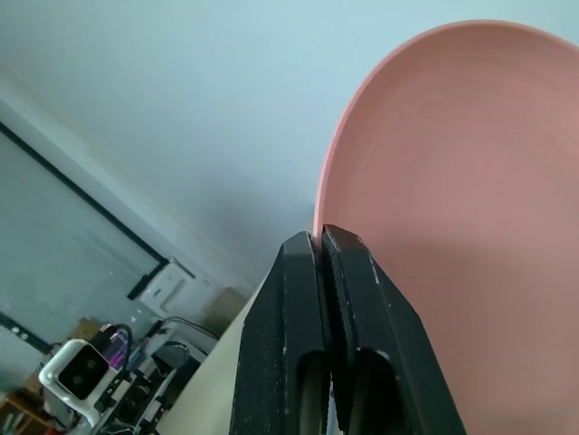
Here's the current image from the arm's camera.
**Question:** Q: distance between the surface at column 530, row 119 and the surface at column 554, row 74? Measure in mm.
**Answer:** 18 millimeters

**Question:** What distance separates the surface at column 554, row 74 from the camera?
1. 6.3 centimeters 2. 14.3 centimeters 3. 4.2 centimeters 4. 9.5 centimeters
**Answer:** 2

